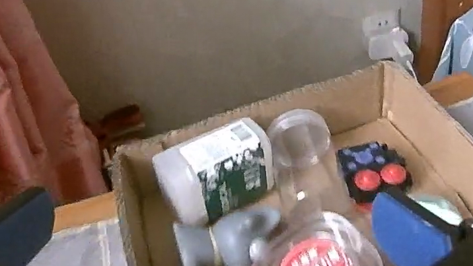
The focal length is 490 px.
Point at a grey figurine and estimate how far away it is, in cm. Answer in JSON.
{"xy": [231, 244], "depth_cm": 31.0}
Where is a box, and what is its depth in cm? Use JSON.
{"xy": [374, 104], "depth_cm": 43.3}
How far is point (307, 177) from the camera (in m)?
0.402
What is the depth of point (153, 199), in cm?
40.6
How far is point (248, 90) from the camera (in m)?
1.041
